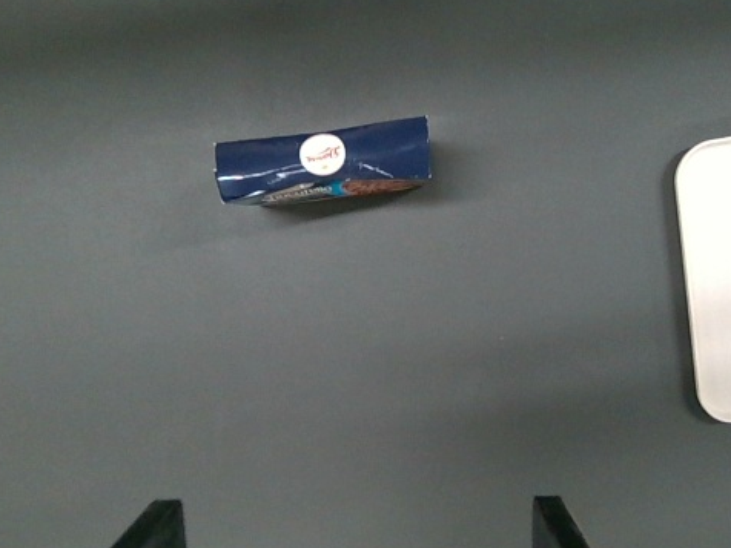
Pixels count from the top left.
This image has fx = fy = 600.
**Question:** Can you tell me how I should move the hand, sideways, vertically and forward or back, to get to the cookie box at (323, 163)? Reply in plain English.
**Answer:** Shift 3.9 centimeters to the left, 10.9 centimeters up and 27.9 centimeters forward.

